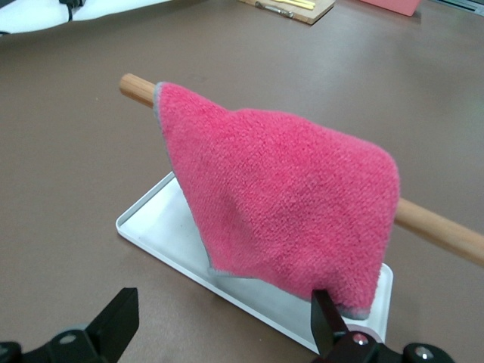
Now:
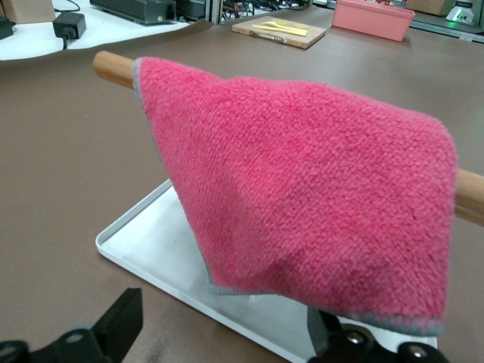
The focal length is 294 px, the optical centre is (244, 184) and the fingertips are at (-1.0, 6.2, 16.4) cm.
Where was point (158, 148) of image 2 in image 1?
[171, 162]
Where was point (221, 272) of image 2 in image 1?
[219, 260]
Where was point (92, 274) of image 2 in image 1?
[114, 251]
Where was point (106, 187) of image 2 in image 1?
[120, 172]
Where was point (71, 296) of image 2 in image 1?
[98, 268]
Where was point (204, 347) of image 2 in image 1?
[205, 313]
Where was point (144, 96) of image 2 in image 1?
[163, 120]
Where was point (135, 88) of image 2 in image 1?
[155, 111]
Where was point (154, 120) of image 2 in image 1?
[170, 140]
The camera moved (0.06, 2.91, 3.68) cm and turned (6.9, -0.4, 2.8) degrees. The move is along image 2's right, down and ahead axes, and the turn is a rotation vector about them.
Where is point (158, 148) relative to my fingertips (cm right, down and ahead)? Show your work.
In image 1: (171, 162)
Lens distortion: small
Without the rotation = (171, 162) rotated by (-6.9, 0.4, -2.8) degrees = (173, 201)
Parallax in y = 201 - 148 = 53 px
Pixels from centre = 201 - 184 = 17 px
Depth = (focal length * move down - pixels from centre * move ahead) / parallax = (294 * 2.91 - 17 * 3.68) / 53 = (855.54 - 62.56) / 53 = 792.98 / 53 = 15.0 cm
Right of the camera = (x - centre x) * depth / focal length = (158 - 244) * 15.0 / 294 = -4.4 cm
Down from the camera = (y - centre y) * depth / focal length = (148 - 184) * 15.0 / 294 = -1.8 cm
From the fingertips = (right, down, depth) - fingertips = (-4.4, -1.8, 15.0) - (-1.0, 6.2, 16.4) = (-3.4, -8.0, -1.4) cm
Between the fingers? no
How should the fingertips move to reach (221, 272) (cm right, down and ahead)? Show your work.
In image 1: (219, 260)
Lens distortion: small
Without the rotation = (219, 260) rotated by (-6.9, 0.4, -2.8) degrees = (225, 300)
Parallax in y = 300 - 272 = 28 px
Pixels from centre = 300 - 184 = 116 px
Depth = (focal length * move down - pixels from centre * move ahead) / parallax = (294 * 2.91 - 116 * 3.68) / 28 = (855.54 - 426.88) / 28 = 428.66 / 28 = 15.3 cm
Right of the camera = (x - centre x) * depth / focal length = (221 - 244) * 15.3 / 294 = -1.2 cm
Down from the camera = (y - centre y) * depth / focal length = (272 - 184) * 15.3 / 294 = 4.6 cm
From the fingertips = (right, down, depth) - fingertips = (-1.2, 4.6, 15.3) - (-1.0, 6.2, 16.4) = (-0.2, -1.6, -1.1) cm
Between the fingers? maybe
